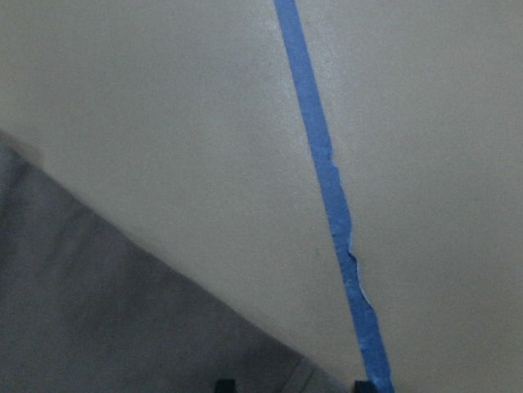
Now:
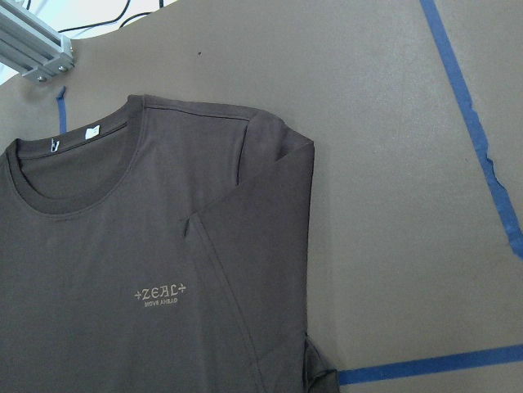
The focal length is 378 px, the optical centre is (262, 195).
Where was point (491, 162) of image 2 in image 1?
[354, 260]
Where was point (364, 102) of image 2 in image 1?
[161, 131]
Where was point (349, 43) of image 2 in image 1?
[147, 23]
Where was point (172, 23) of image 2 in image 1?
out of view
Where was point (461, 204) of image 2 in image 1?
[304, 332]
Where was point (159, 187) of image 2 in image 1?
out of view
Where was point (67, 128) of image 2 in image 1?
out of view
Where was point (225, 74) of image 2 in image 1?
out of view
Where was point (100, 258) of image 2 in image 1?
out of view
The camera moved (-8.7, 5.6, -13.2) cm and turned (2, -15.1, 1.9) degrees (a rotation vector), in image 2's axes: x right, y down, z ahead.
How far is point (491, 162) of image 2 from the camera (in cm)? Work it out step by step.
Same point in image 1: (354, 260)
Lens distortion: small
With the camera's turn undone = (354, 260) rotated by (-2, 15.1, -1.9) degrees = (473, 276)
Disparity in y = 276 - 162 = 114 px
Pixels from centre = 276 - 195 = 81 px
Depth = (focal length × move down - pixels from centre × move ahead) / disparity = (378 × 5.6 - 81 × (-13.2)) / 114 = (2116.8 - (-1069.2)) / 114 = 3186 / 114 = 27.9 cm
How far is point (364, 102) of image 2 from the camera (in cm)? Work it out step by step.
Same point in image 1: (161, 131)
Lens distortion: small
With the camera's turn undone = (161, 131) rotated by (-2, 15.1, -1.9) degrees = (261, 148)
Disparity in x = 261 - 364 = -103 px
Pixels from centre = 261 - 262 = -1 px
Depth = (focal length × move right - pixels from centre × move ahead) / disparity = (378 × (-8.7) - (-1) × (-13.2)) / (-103) = (-3288.6 - 13.2) / (-103) = -3301.8 / (-103) = 32.1 cm
